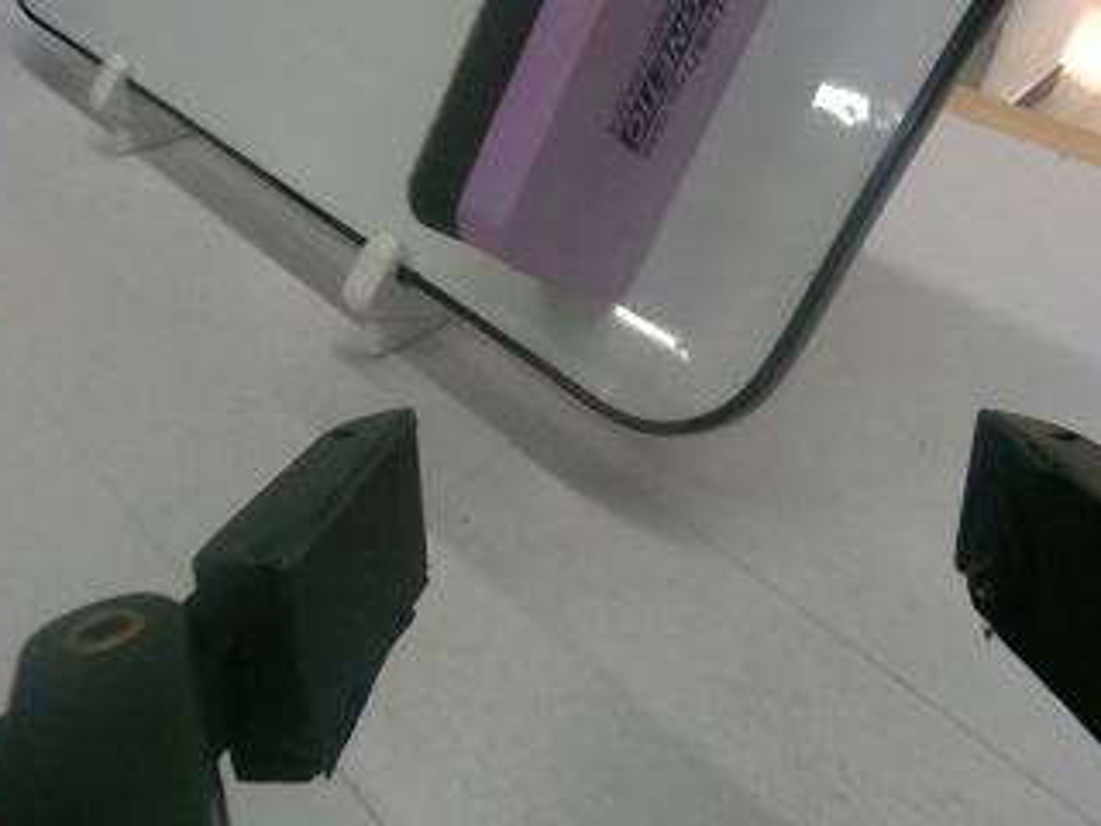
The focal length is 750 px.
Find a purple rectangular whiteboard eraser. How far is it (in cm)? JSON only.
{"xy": [548, 187], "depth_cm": 13.8}
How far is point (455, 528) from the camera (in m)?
0.18
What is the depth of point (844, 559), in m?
0.18
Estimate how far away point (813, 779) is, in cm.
14.7
